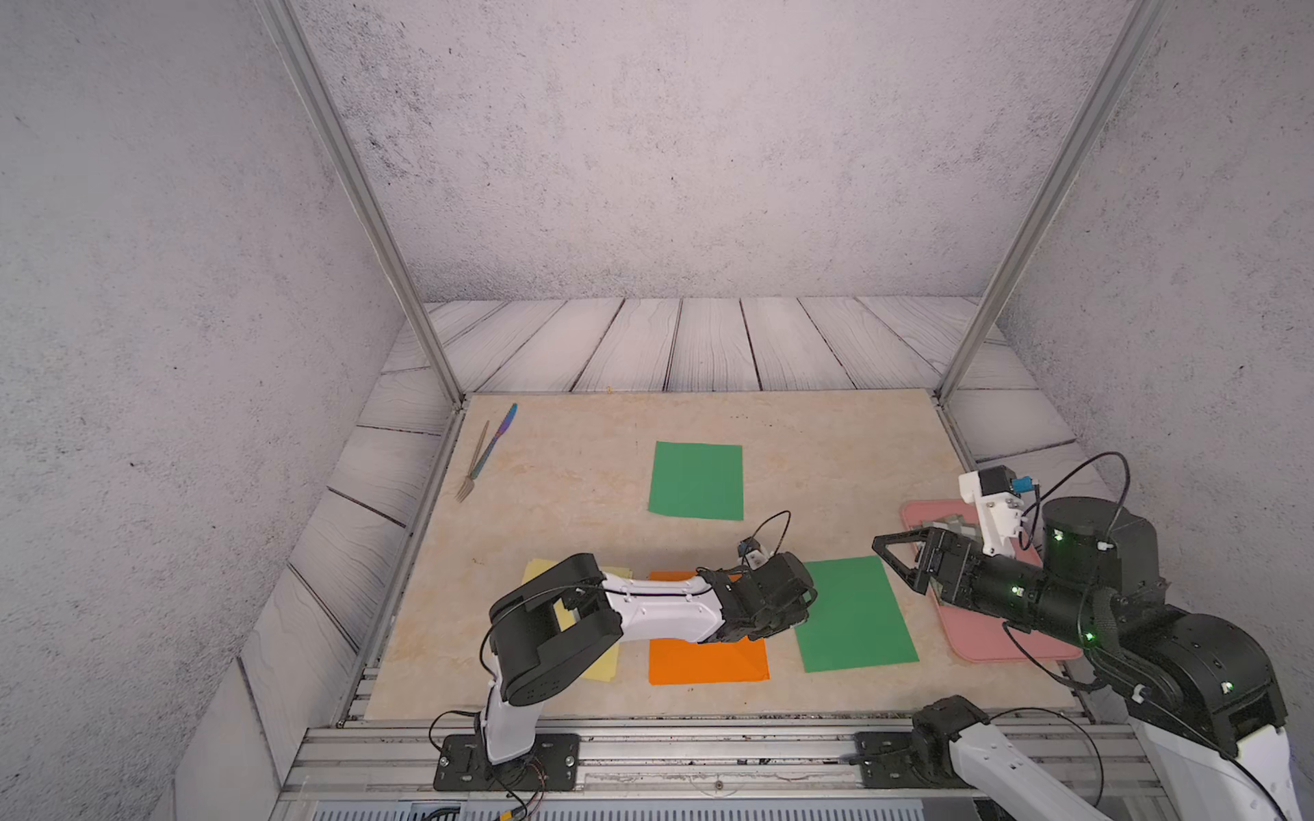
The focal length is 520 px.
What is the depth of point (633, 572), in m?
0.946
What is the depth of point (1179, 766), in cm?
37.1
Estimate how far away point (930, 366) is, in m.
1.217
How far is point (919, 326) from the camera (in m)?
1.134
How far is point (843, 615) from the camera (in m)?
0.888
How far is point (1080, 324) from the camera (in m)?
0.863
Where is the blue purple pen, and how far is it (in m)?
(510, 414), 1.210 m
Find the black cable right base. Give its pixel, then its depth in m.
(1100, 796), 0.717 m
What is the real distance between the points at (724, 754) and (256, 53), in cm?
116.9
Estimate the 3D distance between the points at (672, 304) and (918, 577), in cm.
75.7
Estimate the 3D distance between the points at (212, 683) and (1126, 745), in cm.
123.6
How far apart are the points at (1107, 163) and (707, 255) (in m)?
0.646
